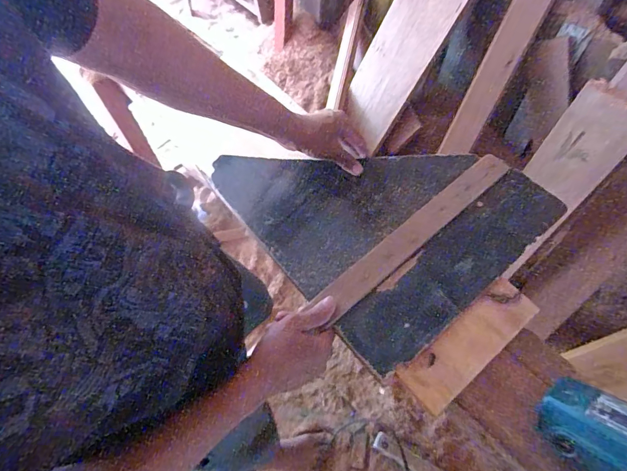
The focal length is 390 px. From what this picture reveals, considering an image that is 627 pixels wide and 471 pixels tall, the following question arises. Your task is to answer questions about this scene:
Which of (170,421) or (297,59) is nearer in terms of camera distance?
(170,421)

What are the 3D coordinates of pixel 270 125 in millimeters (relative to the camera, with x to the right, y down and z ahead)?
(-55, -143, 500)

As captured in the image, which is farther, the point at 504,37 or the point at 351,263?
the point at 504,37

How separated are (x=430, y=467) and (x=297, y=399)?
407 millimetres

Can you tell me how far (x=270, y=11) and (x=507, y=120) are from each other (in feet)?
4.375

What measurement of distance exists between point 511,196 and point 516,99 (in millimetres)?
750

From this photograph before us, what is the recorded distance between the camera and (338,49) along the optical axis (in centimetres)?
145.9

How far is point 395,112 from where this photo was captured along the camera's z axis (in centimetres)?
122.5

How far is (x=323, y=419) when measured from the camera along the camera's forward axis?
3.770ft

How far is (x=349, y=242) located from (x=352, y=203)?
0.063 meters

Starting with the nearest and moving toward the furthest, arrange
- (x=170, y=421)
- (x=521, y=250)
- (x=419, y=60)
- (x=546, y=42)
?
(x=170, y=421)
(x=521, y=250)
(x=546, y=42)
(x=419, y=60)

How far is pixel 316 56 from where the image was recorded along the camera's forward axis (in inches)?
58.39

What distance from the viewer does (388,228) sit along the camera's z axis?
0.548 meters

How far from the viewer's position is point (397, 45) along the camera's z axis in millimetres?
1209

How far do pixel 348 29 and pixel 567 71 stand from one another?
0.771m

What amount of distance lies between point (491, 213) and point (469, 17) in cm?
92.8

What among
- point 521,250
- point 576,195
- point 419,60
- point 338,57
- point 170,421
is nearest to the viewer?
point 170,421

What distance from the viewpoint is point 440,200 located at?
1.828 ft

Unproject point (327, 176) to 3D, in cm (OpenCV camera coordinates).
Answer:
(2.1, -9.2, 59.8)

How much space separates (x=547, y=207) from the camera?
0.525 m

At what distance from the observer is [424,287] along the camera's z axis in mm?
508

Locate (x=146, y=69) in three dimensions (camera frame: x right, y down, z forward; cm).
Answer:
(-17.8, -17.7, 41.3)

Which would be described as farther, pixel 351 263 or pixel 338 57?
pixel 338 57
